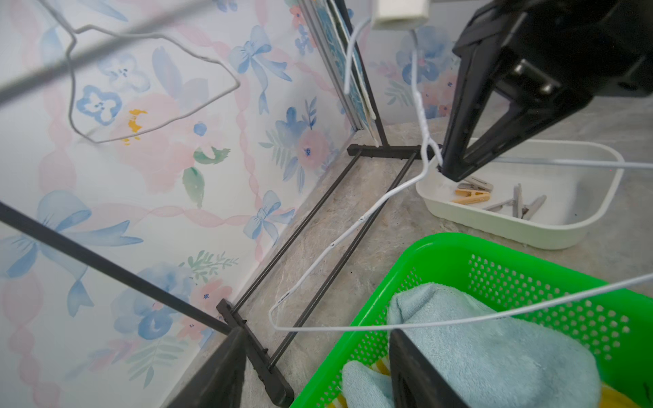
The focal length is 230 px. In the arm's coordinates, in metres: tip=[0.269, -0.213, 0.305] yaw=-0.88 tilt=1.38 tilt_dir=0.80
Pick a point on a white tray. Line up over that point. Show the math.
White tray: pixel (530, 233)
Going straight down, the gripper lands: below the picture
Gap right in the picture ≈ 0.188 m
Gap up in the picture ≈ 0.179 m
Picture right, in the arm's axes = (cos(yaw), sin(yaw)) = (cos(-0.88), sin(-0.88)) = (0.637, -0.771)
Picture up, in the arm's axes = (-sin(yaw), cos(yaw)) = (0.771, 0.637)
Move = gap right × picture right + gap up × picture up = 0.188 × (0.637, -0.771) + 0.179 × (0.771, 0.637) = (0.258, -0.031) m
New position = tip + move = (0.269, -0.213) + (0.258, -0.031) = (0.527, -0.244) m
Distance to move = √(0.258² + (-0.031)²) = 0.260 m
Already lined up (within 0.02 m)? 0.260 ≥ 0.02, so no
